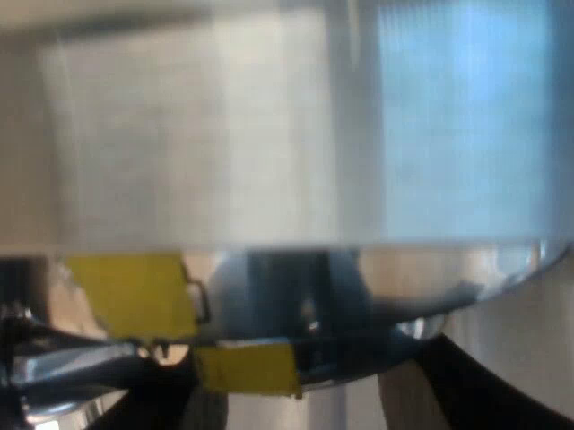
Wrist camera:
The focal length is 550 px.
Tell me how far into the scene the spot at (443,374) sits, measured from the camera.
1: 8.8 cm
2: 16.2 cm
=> 1
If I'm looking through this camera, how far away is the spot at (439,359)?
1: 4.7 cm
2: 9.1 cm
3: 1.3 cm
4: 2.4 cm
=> 2
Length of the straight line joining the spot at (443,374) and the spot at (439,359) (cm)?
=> 0.3 cm
